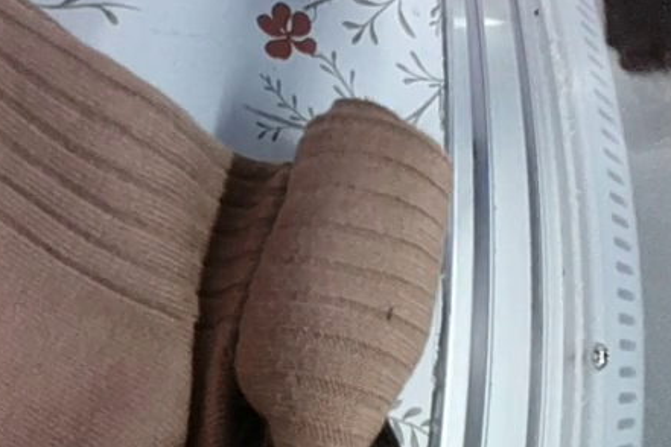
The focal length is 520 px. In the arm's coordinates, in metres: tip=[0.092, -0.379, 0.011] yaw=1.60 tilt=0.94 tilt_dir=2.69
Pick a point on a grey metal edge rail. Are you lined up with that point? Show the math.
Grey metal edge rail: pixel (502, 260)
Where the gripper would land, going straight down: (289, 417)
Offset right in the image: about 0.076 m
Offset up in the image: about 0.041 m
Image right, in the arm's axes = (cos(yaw), sin(yaw)) = (cos(1.60), sin(1.60)) = (-0.029, 1.000)
Image up, in the arm's axes = (-sin(yaw), cos(yaw)) = (-1.000, -0.029)
Move = offset right * image right + offset up * image up = 0.076 * (-0.029, 1.000) + 0.041 * (-1.000, -0.029) = (-0.043, 0.075) m
Goal = tip + move = (0.092, -0.379) + (-0.043, 0.075) = (0.049, -0.304) m
Distance to move = sqrt((-0.043)^2 + 0.075^2) = 0.086 m
Lined up (within 0.02 m)? 0.086 >= 0.02, so no
